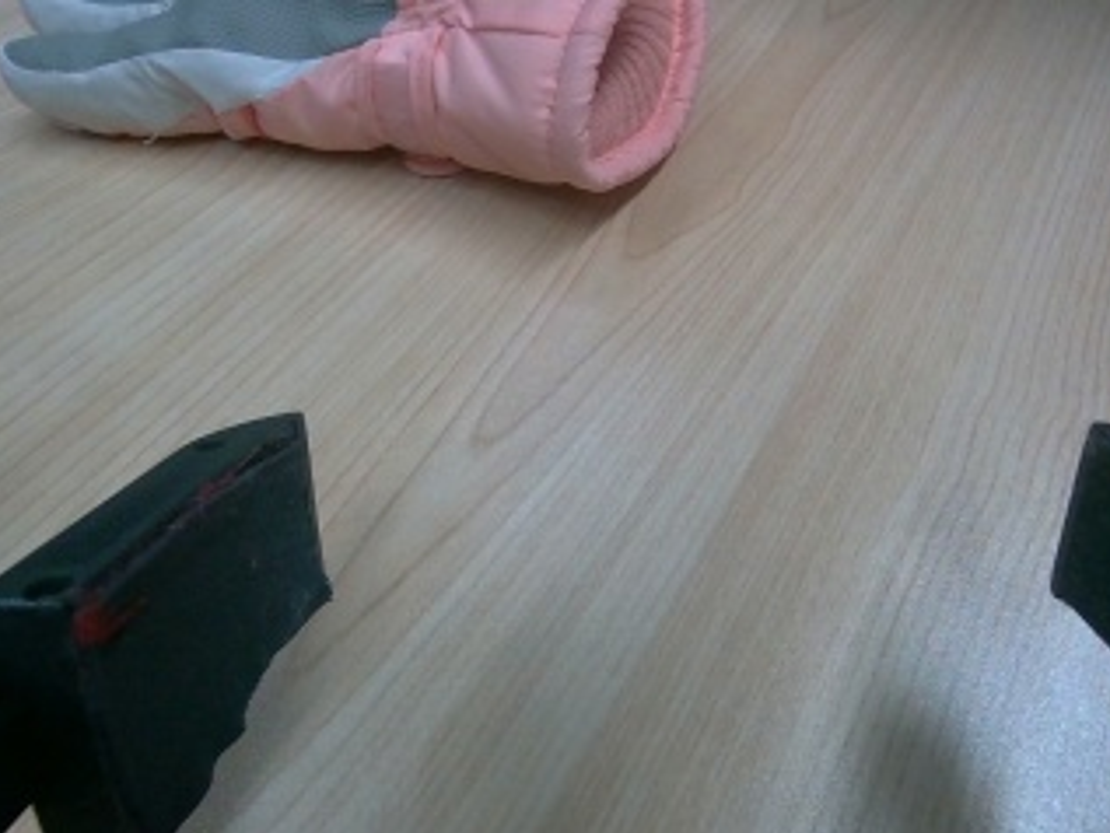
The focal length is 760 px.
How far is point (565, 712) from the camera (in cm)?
11.4
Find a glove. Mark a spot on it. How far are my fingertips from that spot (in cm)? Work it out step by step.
Where the fingertips would meet: pixel (681, 471), depth ≈ 11.4 cm
Glove: pixel (526, 89), depth ≈ 16.1 cm
Ahead = object depth − fingertip depth = 16.1 − 11.4 = 4.7 cm
Right of the fingertips ≈ -2.9 cm
Down from the fingertips ≈ -7.8 cm
Total distance = √(ahead² + right² + down²) = √(4.7² + (-2.9)² + (-7.8)²) = 9.6 cm
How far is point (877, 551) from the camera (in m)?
0.127
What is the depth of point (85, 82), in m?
0.202
